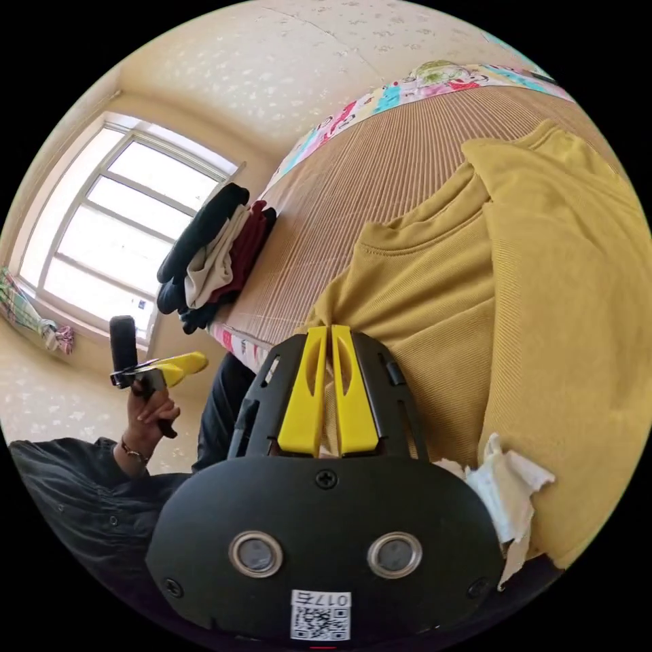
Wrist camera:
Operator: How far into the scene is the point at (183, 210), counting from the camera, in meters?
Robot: The depth is 1.291 m.
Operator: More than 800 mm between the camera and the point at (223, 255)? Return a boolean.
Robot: false
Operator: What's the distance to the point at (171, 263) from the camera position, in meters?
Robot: Close to 0.463 m.
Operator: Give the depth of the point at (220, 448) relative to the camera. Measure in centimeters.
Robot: 38.3 cm from the camera.
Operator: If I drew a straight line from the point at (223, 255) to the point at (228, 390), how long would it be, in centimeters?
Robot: Looks like 38.2 cm.
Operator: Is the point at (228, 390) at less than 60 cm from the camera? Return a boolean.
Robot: true
